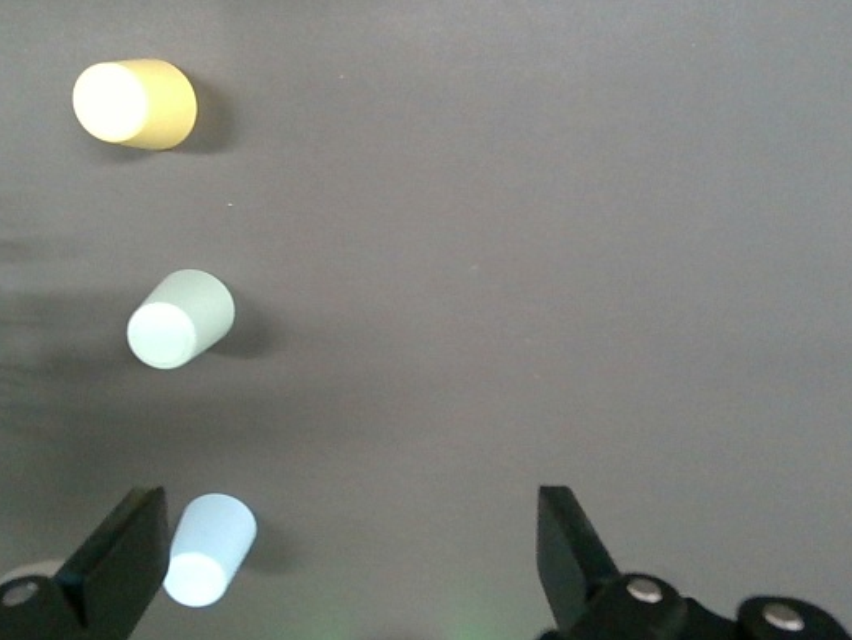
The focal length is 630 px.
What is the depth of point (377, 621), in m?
0.672
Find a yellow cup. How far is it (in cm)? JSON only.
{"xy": [136, 103], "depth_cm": 46.3}
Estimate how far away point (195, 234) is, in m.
0.571
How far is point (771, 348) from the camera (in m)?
0.590
